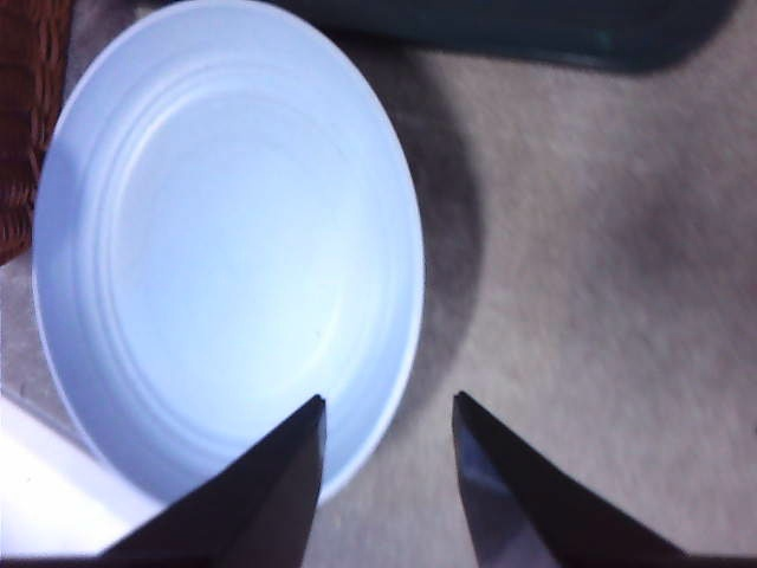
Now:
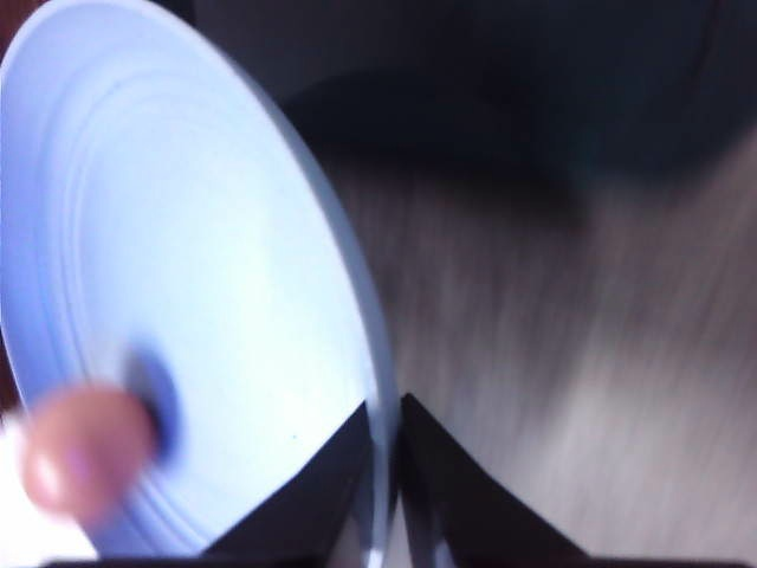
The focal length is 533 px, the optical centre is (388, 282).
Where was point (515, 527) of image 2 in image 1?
on the gripper
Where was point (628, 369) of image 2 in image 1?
[626, 202]
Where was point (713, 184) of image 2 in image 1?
[707, 51]
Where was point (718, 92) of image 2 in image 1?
out of view
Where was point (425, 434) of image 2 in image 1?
on the gripper
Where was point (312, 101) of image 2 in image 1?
out of view
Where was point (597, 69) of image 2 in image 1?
out of view
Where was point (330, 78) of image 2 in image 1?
out of view
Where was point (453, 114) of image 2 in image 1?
out of view
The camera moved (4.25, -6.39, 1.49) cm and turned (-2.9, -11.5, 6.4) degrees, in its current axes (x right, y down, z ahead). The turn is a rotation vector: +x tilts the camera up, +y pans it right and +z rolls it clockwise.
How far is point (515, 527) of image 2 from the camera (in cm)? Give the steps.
Same point in image 1: it moves with the camera, so can't triangulate
Estimated depth ≈ 7.2 cm
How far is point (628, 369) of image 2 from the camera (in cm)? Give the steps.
Same point in image 1: (626, 202)
Lens distortion: small
Corrected for the turn = (626, 202) rotated by (2.9, 11.5, -6.4) degrees = (758, 127)
Shift in y = 127 - 369 = -242 px
Pixels from centre = 127 - 282 = -155 px
Depth = (focal length * move down - pixels from centre * move ahead) / shift = (533 * (-6.39) - (-155) * 1.49) / (-242) = (-3405.87 - (-230.95)) / (-242) = -3174.92 / (-242) = 13.1 cm
